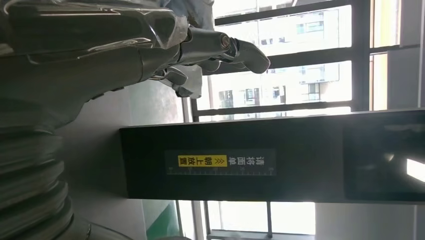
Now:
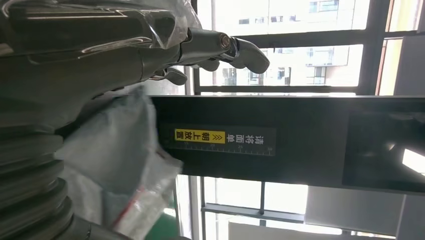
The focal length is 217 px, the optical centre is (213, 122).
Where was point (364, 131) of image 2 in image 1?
[361, 144]
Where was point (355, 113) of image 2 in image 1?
[349, 128]
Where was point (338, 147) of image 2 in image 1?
[337, 162]
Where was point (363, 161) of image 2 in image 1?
[364, 174]
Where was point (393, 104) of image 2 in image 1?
[387, 117]
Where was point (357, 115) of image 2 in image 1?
[352, 129]
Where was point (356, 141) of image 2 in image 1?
[354, 155]
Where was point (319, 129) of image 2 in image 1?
[317, 146]
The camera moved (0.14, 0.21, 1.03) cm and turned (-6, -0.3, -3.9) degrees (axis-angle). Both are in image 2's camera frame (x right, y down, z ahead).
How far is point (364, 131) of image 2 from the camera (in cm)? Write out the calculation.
In image 1: (361, 144)
Lens distortion: small
Corrected for the turn = (361, 144) rotated by (6, 0.3, 3.9) degrees = (360, 131)
Disparity in x = 360 − 364 = -4 px, too small to triangulate
Depth by eye ≈ 28.5 cm
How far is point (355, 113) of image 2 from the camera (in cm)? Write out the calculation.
In image 1: (349, 128)
Lens distortion: small
Corrected for the turn = (349, 128) rotated by (6, 0.3, 3.9) degrees = (351, 115)
Disparity in x = 351 − 355 = -4 px, too small to triangulate
Depth by eye ≈ 28.4 cm
